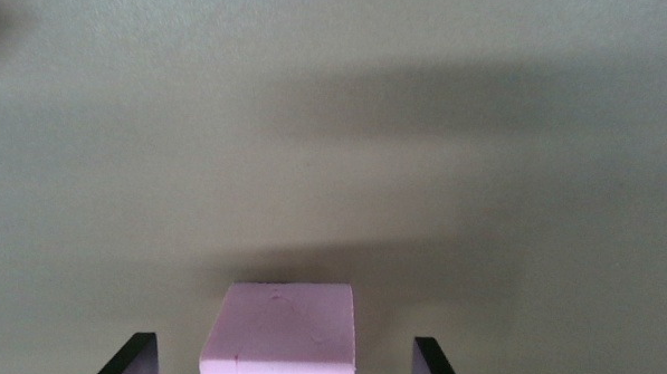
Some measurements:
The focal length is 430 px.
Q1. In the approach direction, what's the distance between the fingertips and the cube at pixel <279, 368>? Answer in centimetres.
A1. 1 cm

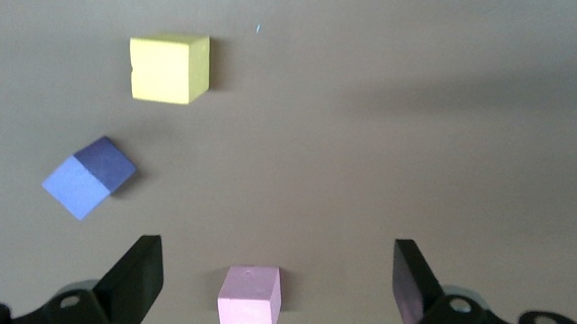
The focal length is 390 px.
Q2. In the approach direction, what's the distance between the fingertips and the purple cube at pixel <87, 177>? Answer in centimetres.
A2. 26 cm

